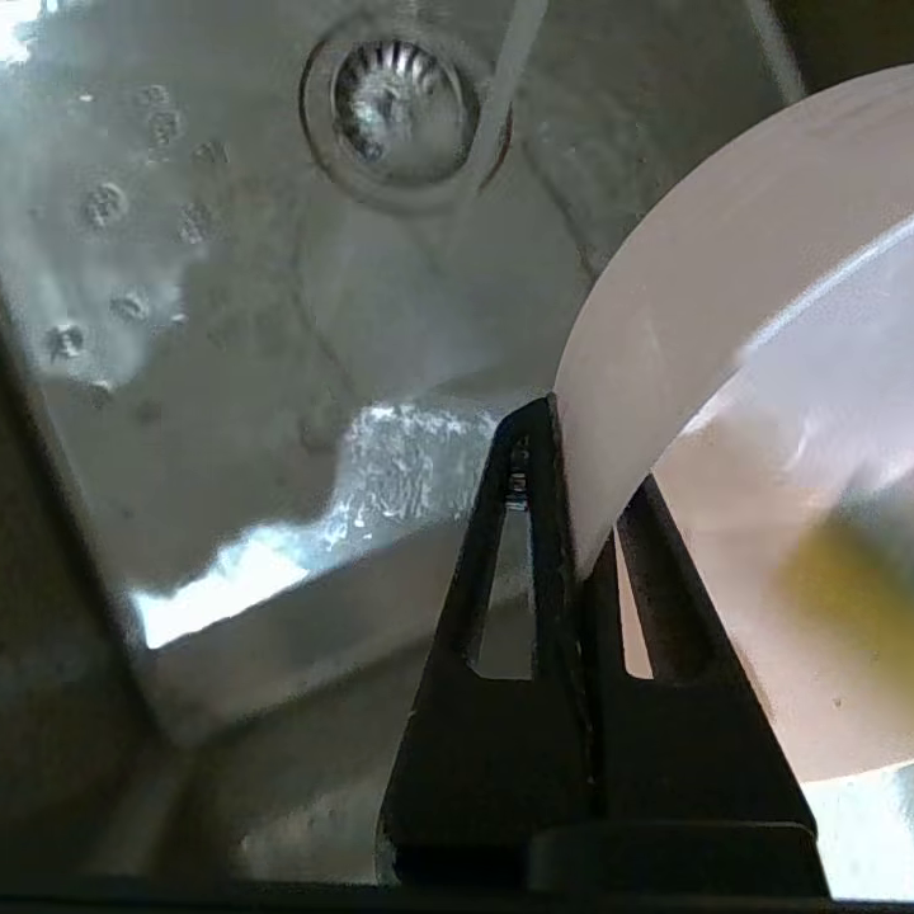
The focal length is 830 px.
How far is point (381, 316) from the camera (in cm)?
45.3
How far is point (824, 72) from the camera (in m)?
0.492
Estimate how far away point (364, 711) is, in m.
0.386
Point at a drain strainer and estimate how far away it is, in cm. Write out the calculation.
Pixel: (391, 74)
Edges: (300, 87), (473, 136)
Apparent span = √((473 − 300)² + (136 − 87)²) = 180 px
Physical span ≈ 9.8 cm
Depth = focal length × physical span ÷ apparent span = 830 × 9.8 ÷ 180 = 45.2 cm
